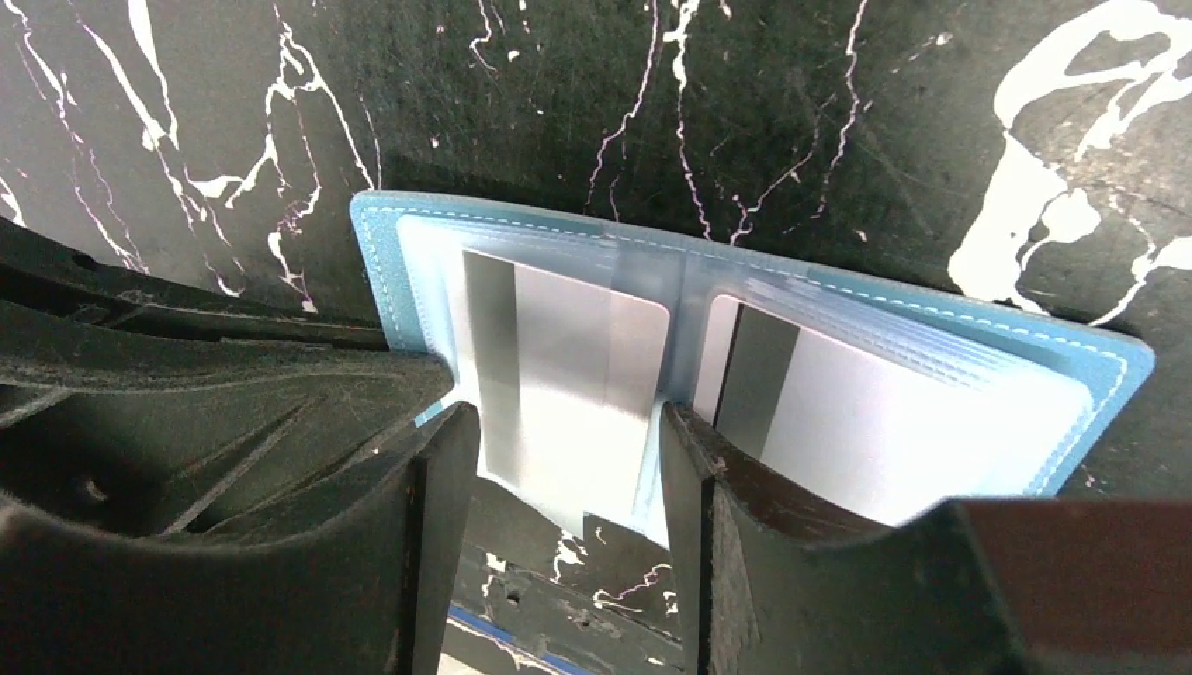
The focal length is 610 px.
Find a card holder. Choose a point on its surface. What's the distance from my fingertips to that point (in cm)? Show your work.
Where the fingertips would meet: at (564, 416), depth ≈ 14.9 cm
Card holder: at (908, 394), depth ≈ 11.8 cm
Forward = object depth − fingertip depth = 11.8 − 14.9 = -3.1 cm
Right of the fingertips ≈ 6.8 cm
Down from the fingertips ≈ -0.8 cm
Total distance = √(forward² + right² + down²) = √((-3.1)² + 6.8² + (-0.8)²) = 7.5 cm
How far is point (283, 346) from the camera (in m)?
0.14
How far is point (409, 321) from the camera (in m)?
0.16
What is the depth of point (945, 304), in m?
0.11
